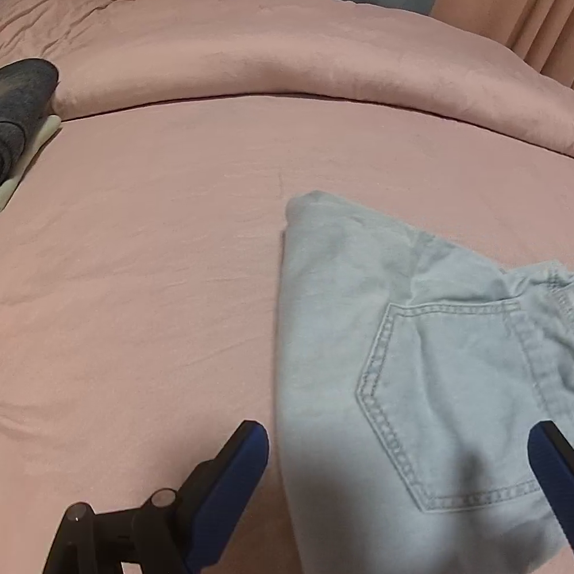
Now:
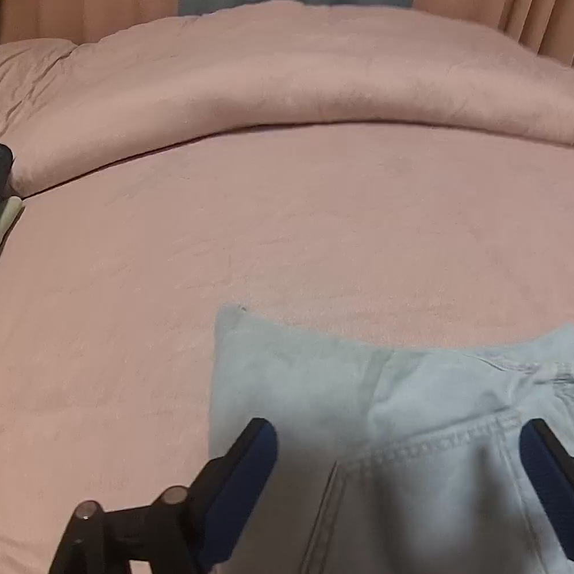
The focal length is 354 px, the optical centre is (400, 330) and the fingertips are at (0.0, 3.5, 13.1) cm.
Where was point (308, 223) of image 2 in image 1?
[349, 168]
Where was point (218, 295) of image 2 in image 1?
[276, 204]
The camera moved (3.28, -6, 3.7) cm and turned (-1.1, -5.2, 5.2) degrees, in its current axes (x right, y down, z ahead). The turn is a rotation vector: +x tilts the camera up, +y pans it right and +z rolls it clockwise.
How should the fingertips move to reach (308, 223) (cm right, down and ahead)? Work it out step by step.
Match in image 1: (349, 168)
Lens distortion: large, but it has little effect on this depth
Without the rotation = (349, 168) rotated by (1.1, 5.2, -5.2) degrees = (366, 165)
Shift in x = 366 − 308 = 58 px
Pixels from centre = 366 − 400 = -34 px
Depth = (focal length × move right − pixels from centre × move ahead) ÷ shift = (354 × 3.28 − (-34) × 3.7) ÷ 58 = (1161.12 − (-125.8)) ÷ 58 = 1286.92 ÷ 58 = 22.2 cm
Right of the camera ≈ -6.1 cm
Down from the camera ≈ -7.1 cm
From the fingertips = (right, down, depth) − fingertips = (-6.1, -7.1, 22.2) − (0.0, 3.5, 13.1) = (-6.1, -10.6, 9.1) cm
If I closed now, would that point be between the fingertips? no
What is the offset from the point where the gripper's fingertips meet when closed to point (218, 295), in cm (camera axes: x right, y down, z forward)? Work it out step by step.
Match in image 1: (276, 204)
Lens distortion: too large to triangulate
Estimated depth ≈ 18.3 cm
Right of the camera ≈ -10.5 cm
Down from the camera ≈ -2.0 cm
From the fingertips = (right, down, depth) − fingertips = (-10.5, -2.0, 18.3) − (0.0, 3.5, 13.1) = (-10.5, -5.5, 5.2) cm
If I closed now, would that point be between the fingertips? no
